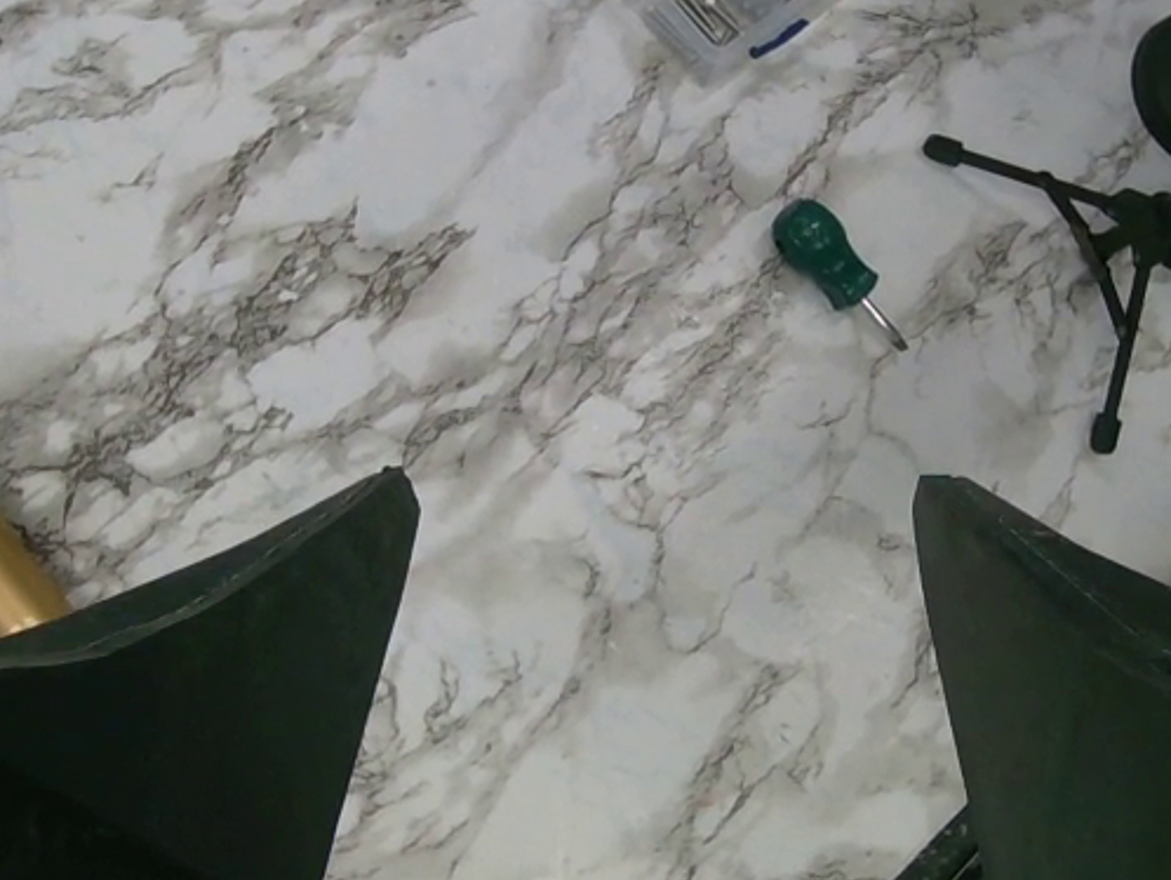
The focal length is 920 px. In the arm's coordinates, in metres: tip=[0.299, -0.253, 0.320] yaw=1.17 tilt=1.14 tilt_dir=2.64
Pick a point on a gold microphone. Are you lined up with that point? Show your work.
Gold microphone: at (5, 596)
Where the gripper would land, going straight down: (557, 581)
Error right in the image ≈ -0.219 m
Error up in the image ≈ -0.009 m
Image right, in the arm's axes = (cos(yaw), sin(yaw)) = (cos(1.17), sin(1.17)) = (0.390, 0.921)
Image up, in the arm's axes = (-sin(yaw), cos(yaw)) = (-0.921, 0.390)
Move = error right × image right + error up × image up = -0.219 × (0.390, 0.921) + (-0.009) × (-0.921, 0.390) = (-0.077, -0.205) m
Target = tip + move = (0.299, -0.253) + (-0.077, -0.205) = (0.222, -0.458) m
Length of the move = √((-0.077)² + (-0.205)²) = 0.219 m
Lined up (within 0.02 m)? 0.219 ≥ 0.02, so no
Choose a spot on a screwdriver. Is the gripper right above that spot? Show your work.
Screwdriver: at (810, 238)
Where the gripper would land, going straight down: (557, 581)
Error right in the image ≈ 0.117 m
Error up in the image ≈ 0.168 m
Image right, in the arm's axes = (cos(yaw), sin(yaw)) = (cos(1.17), sin(1.17)) = (0.390, 0.921)
Image up, in the arm's axes = (-sin(yaw), cos(yaw)) = (-0.921, 0.390)
Move = error right × image right + error up × image up = 0.117 × (0.390, 0.921) + 0.168 × (-0.921, 0.390) = (-0.109, 0.173) m
Target = tip + move = (0.299, -0.253) + (-0.109, 0.173) = (0.190, -0.080) m
Length of the move = √((-0.109)² + 0.173²) = 0.204 m
Lined up (within 0.02 m)? 0.204 ≥ 0.02, so no
